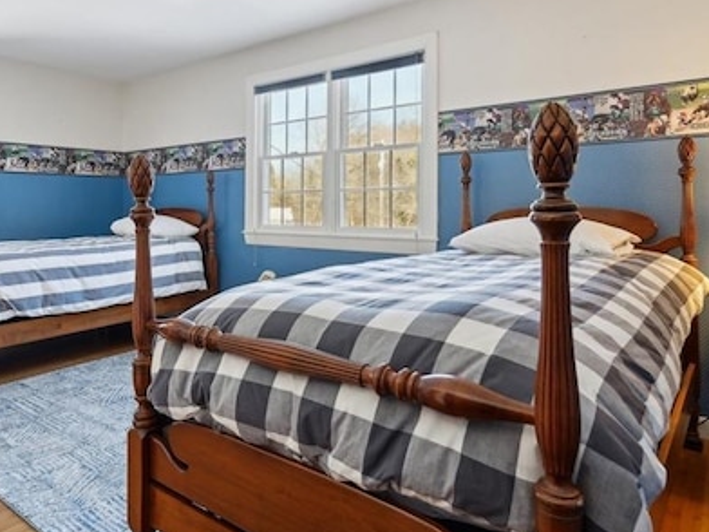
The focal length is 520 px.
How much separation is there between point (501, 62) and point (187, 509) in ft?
9.06

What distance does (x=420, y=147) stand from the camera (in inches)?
130

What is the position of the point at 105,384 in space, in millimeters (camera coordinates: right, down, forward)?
(-1458, 685, 2994)

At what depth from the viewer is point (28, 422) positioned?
8.04 ft

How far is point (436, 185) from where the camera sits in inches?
128

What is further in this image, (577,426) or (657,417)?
(657,417)

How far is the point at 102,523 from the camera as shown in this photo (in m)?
1.73

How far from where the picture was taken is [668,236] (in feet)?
8.65

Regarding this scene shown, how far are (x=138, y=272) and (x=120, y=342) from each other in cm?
302

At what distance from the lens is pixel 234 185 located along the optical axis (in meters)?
4.28

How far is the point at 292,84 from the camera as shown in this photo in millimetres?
3852

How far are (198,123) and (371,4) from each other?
2022mm

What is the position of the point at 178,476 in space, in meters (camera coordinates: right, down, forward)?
(-0.43, 0.50, 1.26)

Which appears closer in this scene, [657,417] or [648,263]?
[657,417]

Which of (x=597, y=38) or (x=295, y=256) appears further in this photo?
(x=295, y=256)

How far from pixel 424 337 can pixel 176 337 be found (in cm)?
61

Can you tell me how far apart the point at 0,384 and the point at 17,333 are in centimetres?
30

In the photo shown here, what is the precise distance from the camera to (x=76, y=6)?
3.18 m

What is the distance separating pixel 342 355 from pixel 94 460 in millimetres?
1631

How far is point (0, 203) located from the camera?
171 inches

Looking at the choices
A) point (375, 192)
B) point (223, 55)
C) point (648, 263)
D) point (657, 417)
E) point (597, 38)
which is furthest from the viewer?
point (223, 55)

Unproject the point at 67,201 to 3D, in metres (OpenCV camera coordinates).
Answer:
(-2.80, -0.63, 4.82)

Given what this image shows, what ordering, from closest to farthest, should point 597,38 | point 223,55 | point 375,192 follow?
point 597,38 < point 375,192 < point 223,55
